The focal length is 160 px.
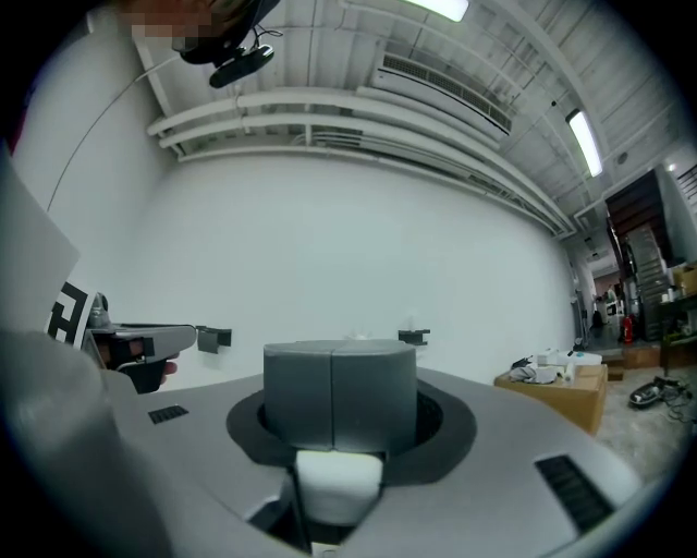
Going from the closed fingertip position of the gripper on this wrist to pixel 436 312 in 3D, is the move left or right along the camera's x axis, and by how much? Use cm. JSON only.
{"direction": "right", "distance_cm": 54.6}

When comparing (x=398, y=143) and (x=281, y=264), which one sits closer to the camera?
(x=281, y=264)

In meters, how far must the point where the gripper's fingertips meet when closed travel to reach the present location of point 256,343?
0.871

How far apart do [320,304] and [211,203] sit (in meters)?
1.092

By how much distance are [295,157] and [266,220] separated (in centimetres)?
66.2

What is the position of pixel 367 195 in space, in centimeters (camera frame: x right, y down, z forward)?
(11.0, -64.7, 112.4)

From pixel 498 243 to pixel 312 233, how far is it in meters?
1.736

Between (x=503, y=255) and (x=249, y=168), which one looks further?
(x=503, y=255)

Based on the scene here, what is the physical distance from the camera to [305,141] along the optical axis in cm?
106.3

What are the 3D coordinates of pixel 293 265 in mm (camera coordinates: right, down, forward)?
(-339, -102, 903)

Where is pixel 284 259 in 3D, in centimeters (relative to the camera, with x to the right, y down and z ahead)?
(-39.2, -13.4, 90.1)

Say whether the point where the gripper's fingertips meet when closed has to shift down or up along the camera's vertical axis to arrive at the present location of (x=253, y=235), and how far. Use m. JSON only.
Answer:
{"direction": "up", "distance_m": 0.345}

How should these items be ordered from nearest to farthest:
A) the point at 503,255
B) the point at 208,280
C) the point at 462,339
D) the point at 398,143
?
1. the point at 208,280
2. the point at 462,339
3. the point at 398,143
4. the point at 503,255

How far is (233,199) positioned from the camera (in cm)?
93.3

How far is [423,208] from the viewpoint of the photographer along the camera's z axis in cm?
119.3

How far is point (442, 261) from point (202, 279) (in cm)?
159.2

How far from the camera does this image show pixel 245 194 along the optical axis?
95.9 cm

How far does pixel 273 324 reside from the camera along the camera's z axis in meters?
0.808

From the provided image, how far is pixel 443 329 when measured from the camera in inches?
37.97

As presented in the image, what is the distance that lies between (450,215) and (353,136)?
1037mm

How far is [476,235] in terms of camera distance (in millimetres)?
1246

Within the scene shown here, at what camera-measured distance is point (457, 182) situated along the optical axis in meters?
1.289

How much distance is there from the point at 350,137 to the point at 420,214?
33.45 inches

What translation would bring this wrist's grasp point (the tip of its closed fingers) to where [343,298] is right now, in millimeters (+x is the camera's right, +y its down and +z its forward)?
(-44, 31, 802)

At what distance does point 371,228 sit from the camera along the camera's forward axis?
1.056m

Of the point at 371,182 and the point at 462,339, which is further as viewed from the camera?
the point at 371,182

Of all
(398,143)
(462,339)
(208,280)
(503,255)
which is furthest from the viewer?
(503,255)
